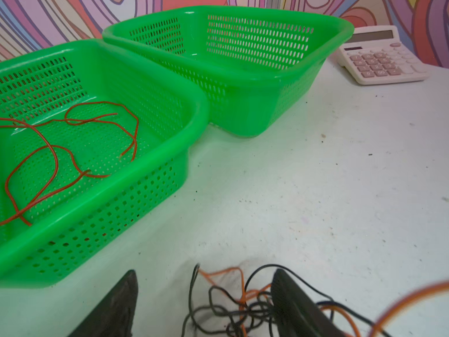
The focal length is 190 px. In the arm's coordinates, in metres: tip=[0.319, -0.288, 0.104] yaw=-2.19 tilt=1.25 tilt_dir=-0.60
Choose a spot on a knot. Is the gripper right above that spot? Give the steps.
Knot: at (237, 304)
Where the gripper would land: (211, 321)
Gap right in the picture ≈ 0.022 m
Gap up in the picture ≈ 0.010 m
Picture right, in the arm's axes = (cos(yaw), sin(yaw)) = (cos(-2.19), sin(-2.19)) = (-0.580, -0.814)
Picture up, in the arm's axes = (-sin(yaw), cos(yaw)) = (0.814, -0.580)
Move = gap right × picture right + gap up × picture up = 0.022 × (-0.580, -0.814) + 0.010 × (0.814, -0.580) = (-0.005, -0.024) m
New position = tip + move = (0.319, -0.288) + (-0.005, -0.024) = (0.314, -0.312) m
Length of the move = √((-0.005)² + (-0.024)²) = 0.025 m
Lined up (within 0.02 m)? 0.025 ≥ 0.02, so no
